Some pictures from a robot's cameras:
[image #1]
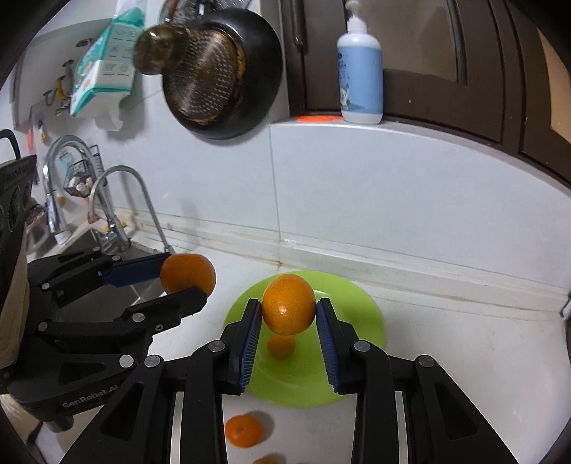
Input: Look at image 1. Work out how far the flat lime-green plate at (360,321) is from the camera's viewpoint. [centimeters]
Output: 27.9cm
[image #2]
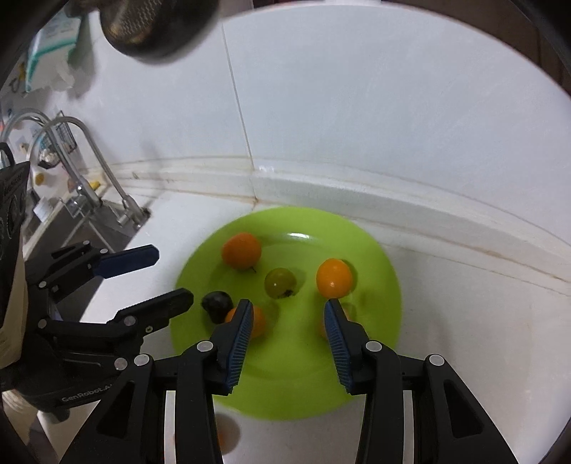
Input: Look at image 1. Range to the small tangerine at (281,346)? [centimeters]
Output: 24.4cm
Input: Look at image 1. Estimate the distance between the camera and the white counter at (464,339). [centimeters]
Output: 23.2cm
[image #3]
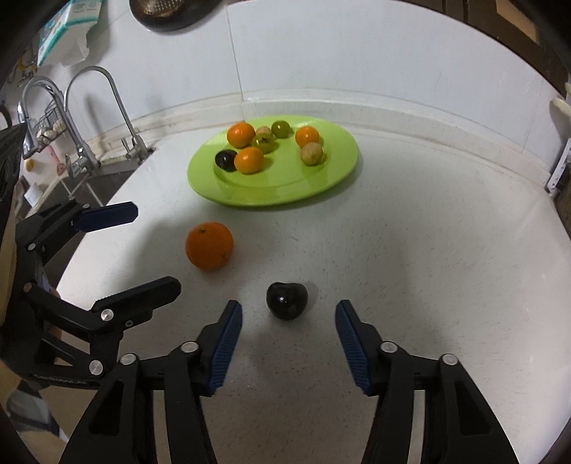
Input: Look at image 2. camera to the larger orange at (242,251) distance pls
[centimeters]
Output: 20.5cm
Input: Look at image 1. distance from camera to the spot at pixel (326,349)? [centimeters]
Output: 8.6cm
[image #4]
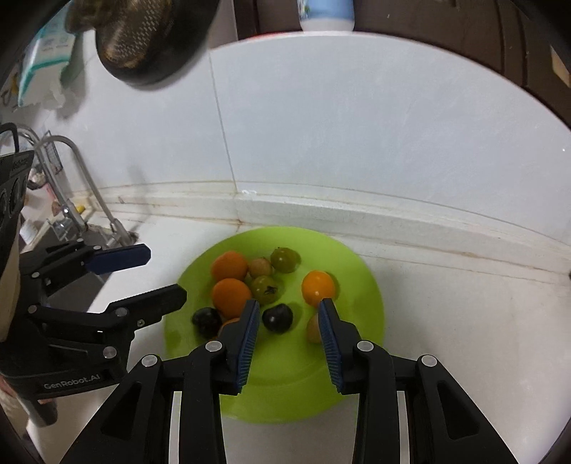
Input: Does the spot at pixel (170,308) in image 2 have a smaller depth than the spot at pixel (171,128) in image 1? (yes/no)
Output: yes
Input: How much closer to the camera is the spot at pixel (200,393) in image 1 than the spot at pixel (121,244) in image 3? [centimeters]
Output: 16.0cm
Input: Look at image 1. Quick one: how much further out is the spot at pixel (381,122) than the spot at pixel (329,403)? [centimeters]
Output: 6.1cm
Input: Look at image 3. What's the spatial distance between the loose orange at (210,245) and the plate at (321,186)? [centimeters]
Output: 11.7cm
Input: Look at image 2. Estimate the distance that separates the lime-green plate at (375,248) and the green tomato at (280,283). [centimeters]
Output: 9.9cm
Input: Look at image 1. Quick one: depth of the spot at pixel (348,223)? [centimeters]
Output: 32.4cm
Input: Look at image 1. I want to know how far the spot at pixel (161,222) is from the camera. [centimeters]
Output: 50.3cm
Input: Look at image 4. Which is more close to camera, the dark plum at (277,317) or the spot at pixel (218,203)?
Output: the dark plum at (277,317)
